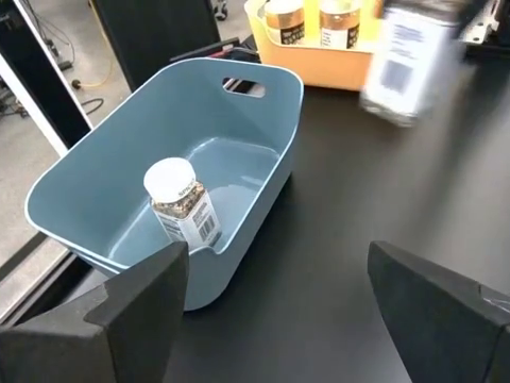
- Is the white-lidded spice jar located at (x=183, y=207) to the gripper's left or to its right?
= left
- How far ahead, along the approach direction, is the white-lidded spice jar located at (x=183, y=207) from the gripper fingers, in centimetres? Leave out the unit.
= 19.5
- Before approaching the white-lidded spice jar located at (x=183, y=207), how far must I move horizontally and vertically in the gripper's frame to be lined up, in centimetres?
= left 7.0 and down 6.3
